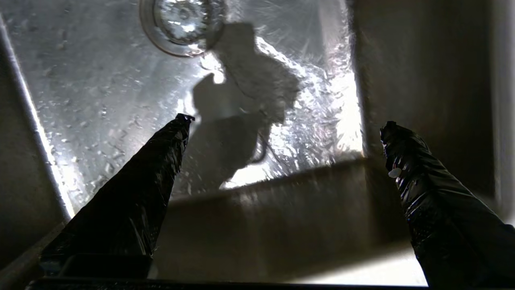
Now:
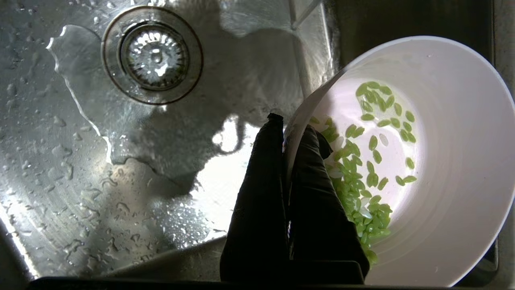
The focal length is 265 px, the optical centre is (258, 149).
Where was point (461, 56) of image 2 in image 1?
out of view
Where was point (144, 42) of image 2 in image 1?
[174, 1]
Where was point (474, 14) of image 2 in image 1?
out of view
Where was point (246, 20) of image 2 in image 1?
out of view
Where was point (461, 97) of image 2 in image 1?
out of view
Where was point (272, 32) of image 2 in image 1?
out of view
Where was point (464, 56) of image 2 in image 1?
out of view
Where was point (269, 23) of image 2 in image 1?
out of view
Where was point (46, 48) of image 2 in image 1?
out of view
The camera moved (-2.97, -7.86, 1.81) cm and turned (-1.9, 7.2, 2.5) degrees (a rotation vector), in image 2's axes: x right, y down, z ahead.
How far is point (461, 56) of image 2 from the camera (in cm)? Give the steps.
In image 1: out of view, so can't triangulate
Estimated depth ≈ 12.0 cm
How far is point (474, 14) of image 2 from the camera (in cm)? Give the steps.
In image 1: out of view, so can't triangulate
Estimated depth ≈ 19.5 cm
